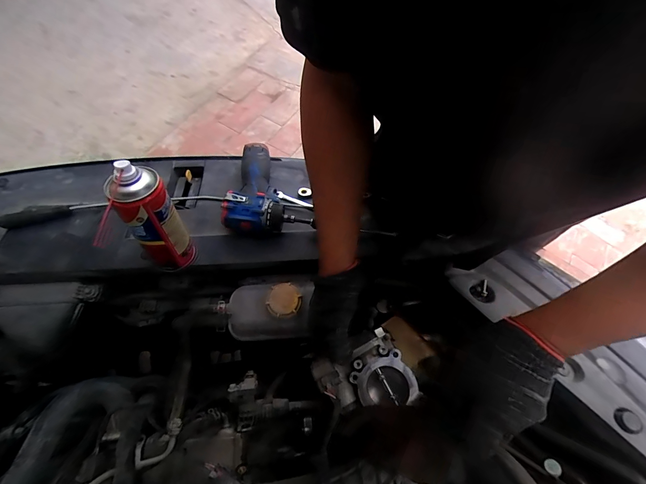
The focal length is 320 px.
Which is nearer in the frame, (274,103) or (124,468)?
(124,468)

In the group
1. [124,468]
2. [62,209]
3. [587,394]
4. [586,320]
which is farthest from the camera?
[62,209]

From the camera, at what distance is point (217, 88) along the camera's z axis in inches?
63.94

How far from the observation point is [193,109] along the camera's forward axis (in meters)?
1.548

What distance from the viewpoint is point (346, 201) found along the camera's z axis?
418 mm

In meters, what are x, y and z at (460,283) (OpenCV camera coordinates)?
(0.223, 0.068, 0.528)

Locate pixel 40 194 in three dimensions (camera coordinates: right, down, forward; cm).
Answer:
(-52.0, -8.7, 59.8)

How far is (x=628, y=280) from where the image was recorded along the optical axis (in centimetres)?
29.5

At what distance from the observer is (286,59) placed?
1778mm

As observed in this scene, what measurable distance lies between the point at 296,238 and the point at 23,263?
449 mm

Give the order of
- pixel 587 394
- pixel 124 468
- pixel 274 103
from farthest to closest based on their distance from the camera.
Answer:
pixel 274 103 > pixel 587 394 > pixel 124 468

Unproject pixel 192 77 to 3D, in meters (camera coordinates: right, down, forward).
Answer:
(-0.635, -0.799, 1.579)

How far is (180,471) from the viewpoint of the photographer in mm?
384

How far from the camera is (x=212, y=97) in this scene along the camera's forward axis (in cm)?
158.2

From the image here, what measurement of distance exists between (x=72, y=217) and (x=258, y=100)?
50.49 inches

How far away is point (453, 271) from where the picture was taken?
0.530 m

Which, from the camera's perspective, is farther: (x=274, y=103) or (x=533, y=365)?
(x=274, y=103)

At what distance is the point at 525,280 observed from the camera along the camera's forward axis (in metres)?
0.525

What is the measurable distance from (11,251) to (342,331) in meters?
0.564

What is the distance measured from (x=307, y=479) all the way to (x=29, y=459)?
35.3cm

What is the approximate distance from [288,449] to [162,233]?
1.139 ft

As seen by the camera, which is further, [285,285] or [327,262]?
[285,285]

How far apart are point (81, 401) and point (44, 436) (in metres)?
0.053
